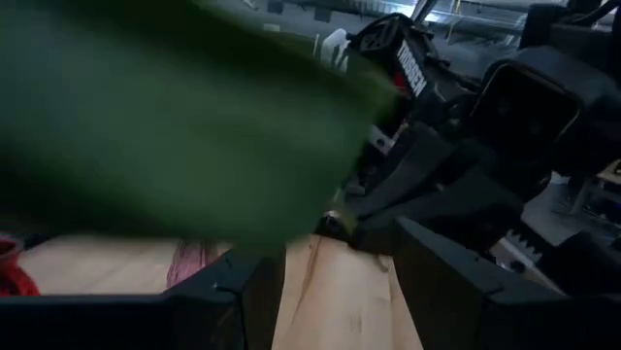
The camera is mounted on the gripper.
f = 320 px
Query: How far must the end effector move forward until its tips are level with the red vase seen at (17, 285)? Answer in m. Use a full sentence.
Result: The red vase seen at (17, 285) lies ahead of the gripper tips, along the gripper axis, by 0.135 meters.
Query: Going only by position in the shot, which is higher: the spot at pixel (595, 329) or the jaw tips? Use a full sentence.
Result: In the shot, the jaw tips appear higher than the spot at pixel (595, 329).
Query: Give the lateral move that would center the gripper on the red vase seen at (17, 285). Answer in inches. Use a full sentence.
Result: Measured left/right from the fingertips, the red vase seen at (17, 285) sits 11.0 inches to the left.
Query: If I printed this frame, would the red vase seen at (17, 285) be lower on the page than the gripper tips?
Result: Yes.
